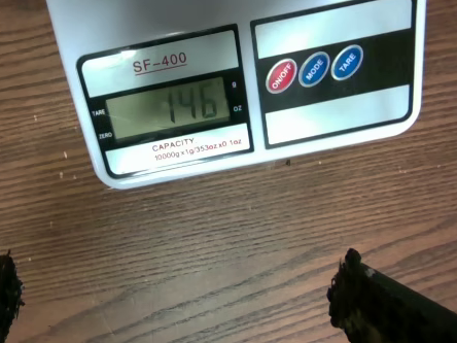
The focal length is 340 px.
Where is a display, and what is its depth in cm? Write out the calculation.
Position in the image: (185, 105)
Edges: (112, 120), (226, 98)
Size in the image = √((226 - 112)² + (120 - 98)²) = 116 px
Physical size ≈ 5.1 cm
Depth = focal length · physical size / size in the image = 340 · 5.1 / 116 = 14.9 cm
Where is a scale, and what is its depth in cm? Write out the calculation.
Position in the image: (238, 69)
Edges: (68, 80), (421, 80)
Size in the image = 421 - 68 = 353 px
Physical size ≈ 15.4 cm
Depth = focal length · physical size / size in the image = 340 · 15.4 / 353 = 14.8 cm
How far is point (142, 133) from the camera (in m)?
0.15
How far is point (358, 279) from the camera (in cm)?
8.8
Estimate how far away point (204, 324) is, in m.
0.19
